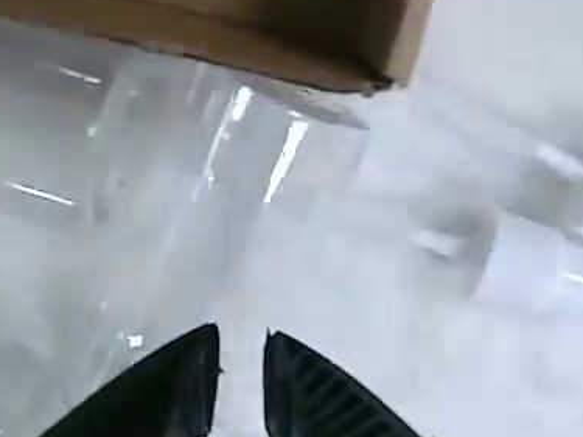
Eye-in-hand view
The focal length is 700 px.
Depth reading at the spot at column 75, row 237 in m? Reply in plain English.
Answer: About 0.192 metres.
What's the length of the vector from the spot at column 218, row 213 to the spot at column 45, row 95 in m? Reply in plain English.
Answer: Around 0.053 metres.
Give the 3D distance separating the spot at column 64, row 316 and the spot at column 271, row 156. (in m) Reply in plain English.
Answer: Roughly 0.076 metres in a straight line.
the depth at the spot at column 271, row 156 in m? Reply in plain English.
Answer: It's about 0.185 metres away.
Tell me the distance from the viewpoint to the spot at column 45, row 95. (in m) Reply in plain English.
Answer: I'd say 0.177 metres.
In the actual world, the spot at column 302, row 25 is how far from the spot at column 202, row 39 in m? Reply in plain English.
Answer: About 0.037 metres.
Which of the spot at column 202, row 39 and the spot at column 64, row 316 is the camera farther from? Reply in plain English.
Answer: The spot at column 64, row 316, it's more distant.
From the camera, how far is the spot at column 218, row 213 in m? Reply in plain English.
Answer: About 0.189 metres from the camera.
